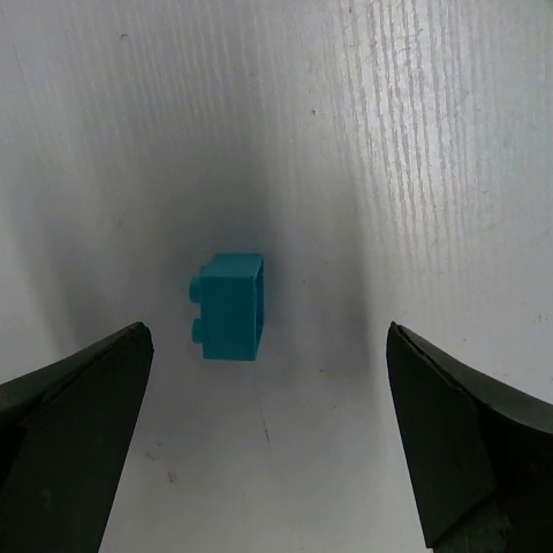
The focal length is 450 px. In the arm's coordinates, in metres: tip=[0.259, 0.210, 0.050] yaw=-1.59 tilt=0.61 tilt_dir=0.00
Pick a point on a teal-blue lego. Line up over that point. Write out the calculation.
Teal-blue lego: at (226, 288)
Going straight down, the gripper lands at: (273, 297)
Offset right in the image: about -0.014 m
Offset up in the image: about 0.013 m
Image right, in the arm's axes = (cos(yaw), sin(yaw)) = (cos(-1.59), sin(-1.59)) = (-0.019, -1.000)
Image up, in the arm's axes = (-sin(yaw), cos(yaw)) = (1.000, -0.019)
Move = offset right * image right + offset up * image up = -0.014 * (-0.019, -1.000) + 0.013 * (1.000, -0.019) = (0.013, 0.014) m
Target = tip + move = (0.259, 0.210) + (0.013, 0.014) = (0.272, 0.224) m
Length of the move = sqrt(0.013^2 + 0.014^2) = 0.019 m
Lined up before the move (within 0.02 m)? 0.019 < 0.02, so yes
